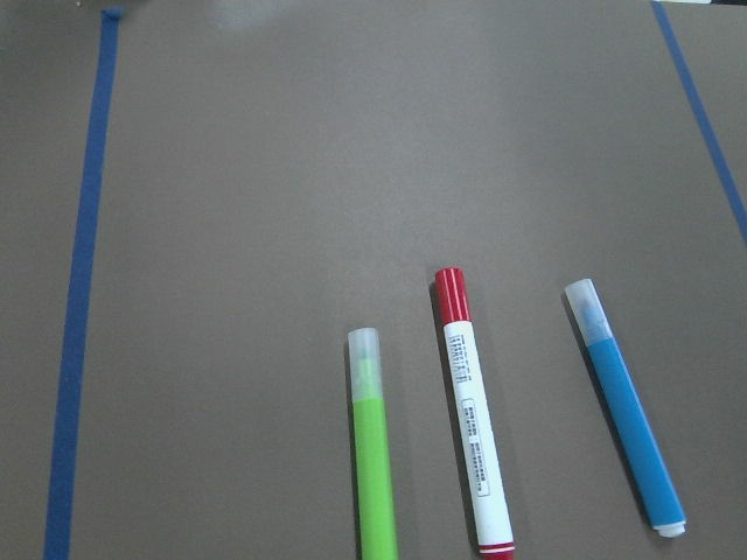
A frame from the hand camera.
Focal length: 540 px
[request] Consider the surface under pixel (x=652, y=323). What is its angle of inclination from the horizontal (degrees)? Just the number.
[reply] 0
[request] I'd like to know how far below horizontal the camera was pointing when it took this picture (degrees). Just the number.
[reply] 64
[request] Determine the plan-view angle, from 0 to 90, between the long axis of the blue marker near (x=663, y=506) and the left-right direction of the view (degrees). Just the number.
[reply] 78
